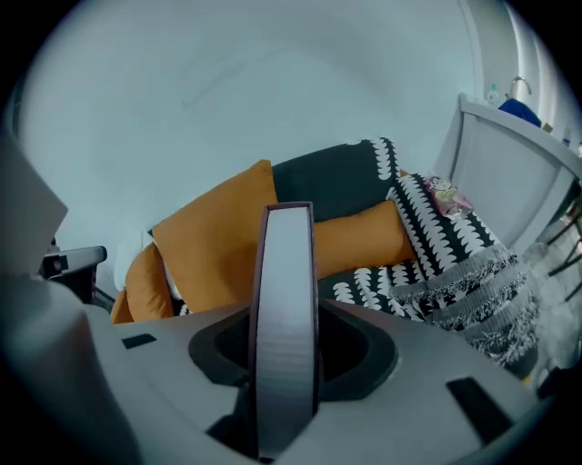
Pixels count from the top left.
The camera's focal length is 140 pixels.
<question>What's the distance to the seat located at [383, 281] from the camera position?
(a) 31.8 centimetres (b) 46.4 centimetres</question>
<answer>(a)</answer>
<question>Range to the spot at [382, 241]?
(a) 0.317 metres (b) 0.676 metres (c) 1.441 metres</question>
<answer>(a)</answer>
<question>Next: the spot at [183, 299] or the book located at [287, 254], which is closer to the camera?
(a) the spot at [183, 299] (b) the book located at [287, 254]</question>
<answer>(b)</answer>
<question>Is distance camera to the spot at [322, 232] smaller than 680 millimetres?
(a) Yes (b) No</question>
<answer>(a)</answer>
